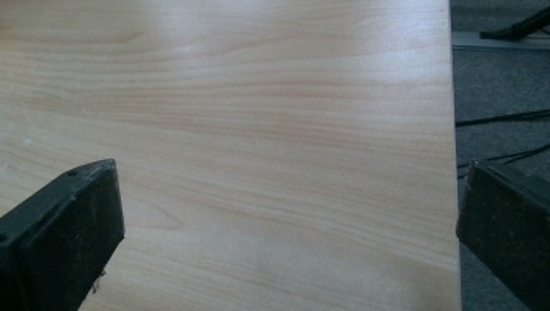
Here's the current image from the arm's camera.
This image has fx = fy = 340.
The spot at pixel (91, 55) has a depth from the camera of 0.230 m.
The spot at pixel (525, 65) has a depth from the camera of 1.119 m.
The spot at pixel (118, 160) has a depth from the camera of 0.164 m.
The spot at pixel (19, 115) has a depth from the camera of 0.199 m.
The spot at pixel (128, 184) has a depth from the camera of 0.154 m.
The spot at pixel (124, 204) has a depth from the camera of 0.147 m.
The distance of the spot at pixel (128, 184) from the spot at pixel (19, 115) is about 0.105 m.
